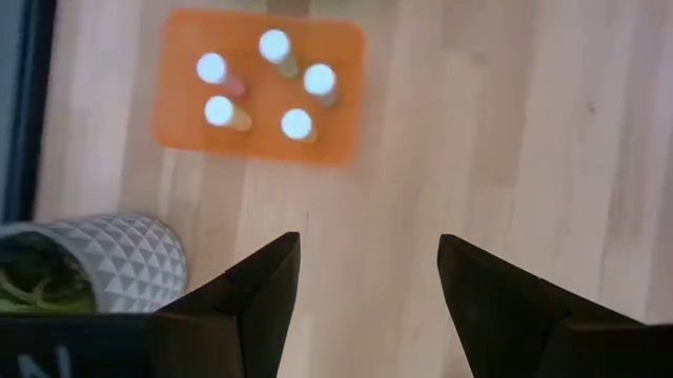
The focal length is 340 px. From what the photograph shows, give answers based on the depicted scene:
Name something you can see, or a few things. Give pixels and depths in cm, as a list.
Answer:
- orange bin (342, 132): 35.8 cm
- medicine bottles (296, 124): 29.7 cm

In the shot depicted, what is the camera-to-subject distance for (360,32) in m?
0.304

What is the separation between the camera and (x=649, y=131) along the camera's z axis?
0.335m

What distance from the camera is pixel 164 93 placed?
31.0 centimetres

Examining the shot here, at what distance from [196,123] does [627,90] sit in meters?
0.433

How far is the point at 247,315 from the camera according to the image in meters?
0.063

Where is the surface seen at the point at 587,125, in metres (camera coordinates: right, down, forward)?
(0.249, -0.067, 0.339)

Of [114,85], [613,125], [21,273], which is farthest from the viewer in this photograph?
[114,85]

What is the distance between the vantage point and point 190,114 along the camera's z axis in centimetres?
33.7

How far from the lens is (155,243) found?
33.1 cm

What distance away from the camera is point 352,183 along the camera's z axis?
35.9 centimetres

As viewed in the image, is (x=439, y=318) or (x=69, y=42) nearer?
(x=439, y=318)

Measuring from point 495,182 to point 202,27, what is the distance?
0.325 metres

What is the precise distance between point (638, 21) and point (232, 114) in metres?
0.406

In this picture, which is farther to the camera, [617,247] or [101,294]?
[617,247]

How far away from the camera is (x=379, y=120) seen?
1.166ft

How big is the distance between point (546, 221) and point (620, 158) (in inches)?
3.78

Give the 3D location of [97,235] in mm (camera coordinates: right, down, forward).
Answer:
(-198, 36, 275)
